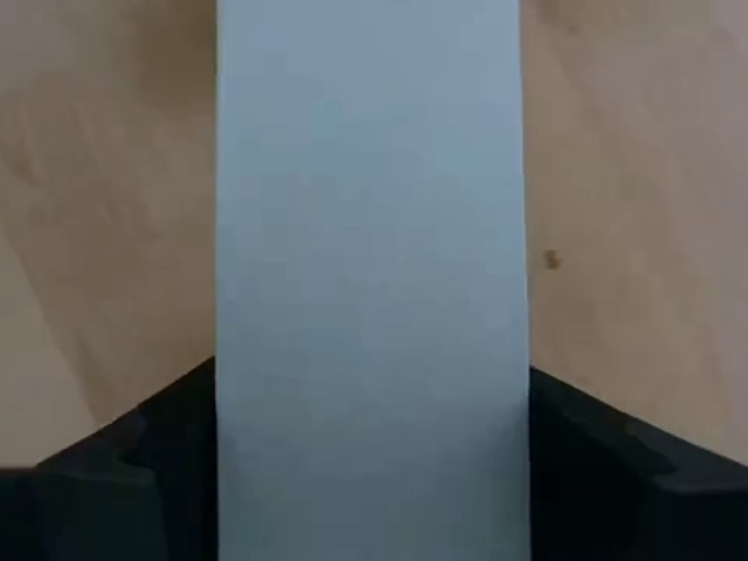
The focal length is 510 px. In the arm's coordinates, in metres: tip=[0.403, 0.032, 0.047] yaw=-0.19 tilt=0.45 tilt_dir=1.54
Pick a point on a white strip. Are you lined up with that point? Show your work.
White strip: at (371, 262)
Spot straight below the gripper: (366, 368)
Error right in the picture: about 0.000 m
Error up in the picture: about 0.019 m
Picture right, in the arm's axes = (cos(yaw), sin(yaw)) = (cos(-0.19), sin(-0.19)) = (0.982, -0.189)
Picture up, in the arm's axes = (-sin(yaw), cos(yaw)) = (0.189, 0.982)
Move = error right * picture right + error up * picture up = 0.000 * (0.982, -0.189) + 0.019 * (0.189, 0.982) = (0.004, 0.019) m
New position = tip + move = (0.403, 0.032) + (0.004, 0.019) = (0.407, 0.051) m
Distance to move = sqrt(0.004^2 + 0.019^2) = 0.019 m
Lined up (within 0.02 m)? 0.019 < 0.02, so yes
